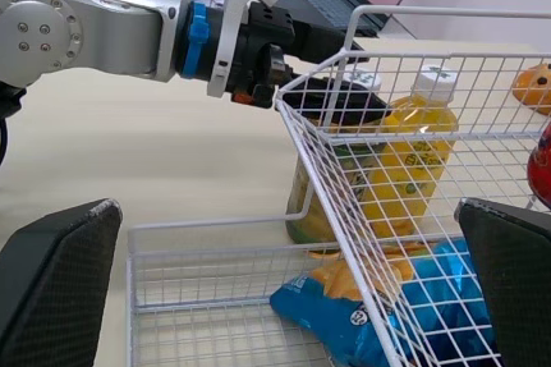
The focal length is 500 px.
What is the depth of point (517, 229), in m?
0.08
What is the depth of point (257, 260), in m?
0.39
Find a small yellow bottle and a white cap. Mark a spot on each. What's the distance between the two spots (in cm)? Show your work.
Small yellow bottle: at (409, 171), depth ≈ 36.0 cm
White cap: at (435, 83), depth ≈ 34.3 cm
Gap across the image ≈ 6.2 cm
Depth gap = 36.0 - 34.3 = 1.7 cm
Distance = √(gap across the image² + depth gap²) = √(6.2² + 1.7²) = 6.4 cm
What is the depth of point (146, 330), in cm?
33.9
